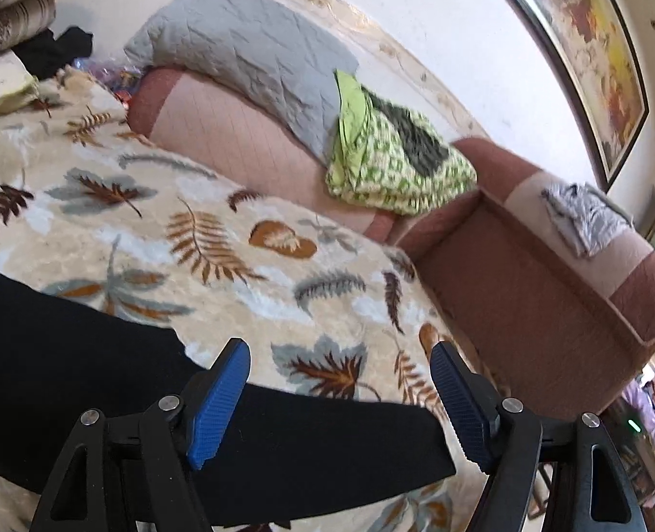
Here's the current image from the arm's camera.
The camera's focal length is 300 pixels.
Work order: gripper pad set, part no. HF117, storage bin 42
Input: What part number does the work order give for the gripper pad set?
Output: HF117
Input: What's the straight distance from the surface at (120, 164) over to the black fabric pants near (101, 381)? Use centimetres.
Output: 36.8 cm
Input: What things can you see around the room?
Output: leaf-patterned bedding, black cloth, sofa, grey pillow, green-and-white fabric, framed picture
Input: What's the range from the camera to the leaf-print fleece blanket near (227, 226)? Use centimetres.
Output: 44.0 cm
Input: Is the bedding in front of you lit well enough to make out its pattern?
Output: Yes, the light is bright enough to show the pattern clearly.
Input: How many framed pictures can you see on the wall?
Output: one
